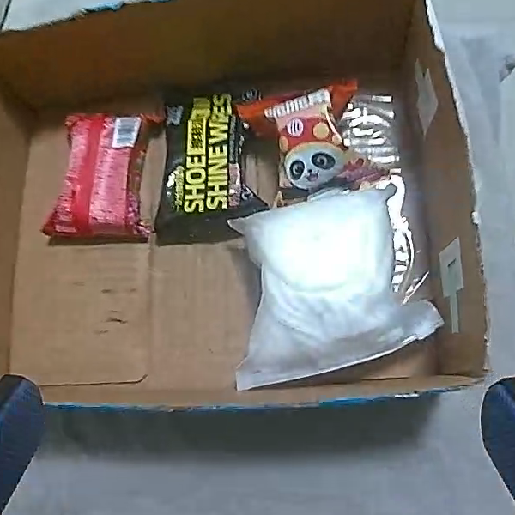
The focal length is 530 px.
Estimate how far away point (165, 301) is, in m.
0.361
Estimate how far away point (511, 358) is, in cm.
32.3
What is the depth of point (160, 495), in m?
0.316
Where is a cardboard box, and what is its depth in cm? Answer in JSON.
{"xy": [133, 326], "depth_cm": 35.7}
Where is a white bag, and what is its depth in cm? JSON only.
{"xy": [329, 311], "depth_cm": 28.6}
